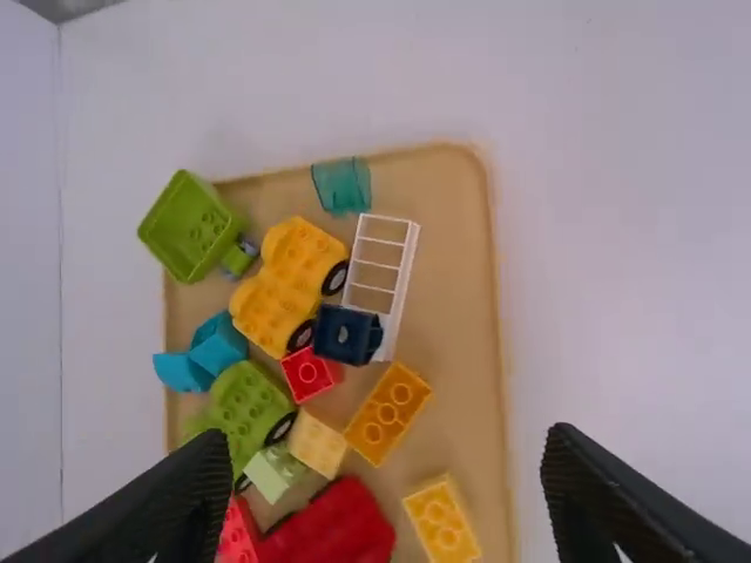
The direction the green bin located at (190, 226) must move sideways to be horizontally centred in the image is right.
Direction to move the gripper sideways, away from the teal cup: right.
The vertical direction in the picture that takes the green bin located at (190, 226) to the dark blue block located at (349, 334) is down.
